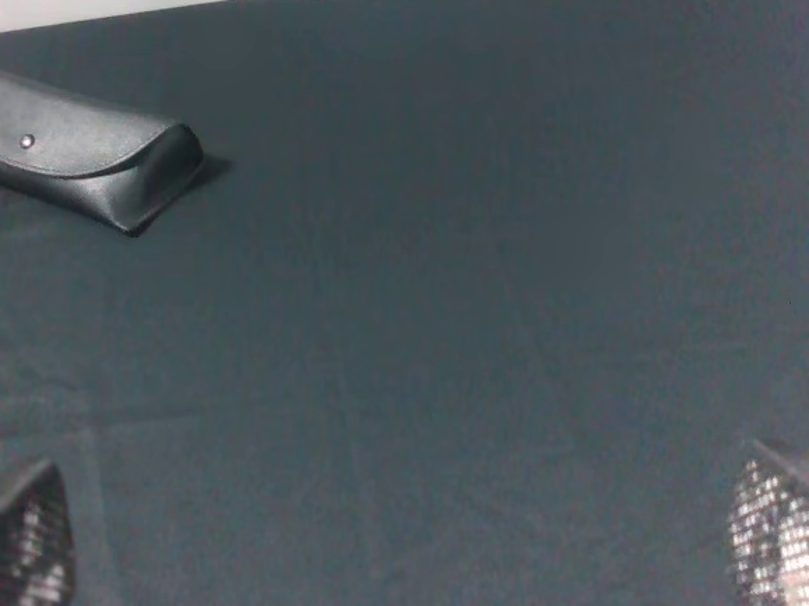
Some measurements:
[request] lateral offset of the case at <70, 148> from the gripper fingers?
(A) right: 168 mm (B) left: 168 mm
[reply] (B)
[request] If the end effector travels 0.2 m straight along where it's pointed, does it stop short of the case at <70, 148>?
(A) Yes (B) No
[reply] (A)
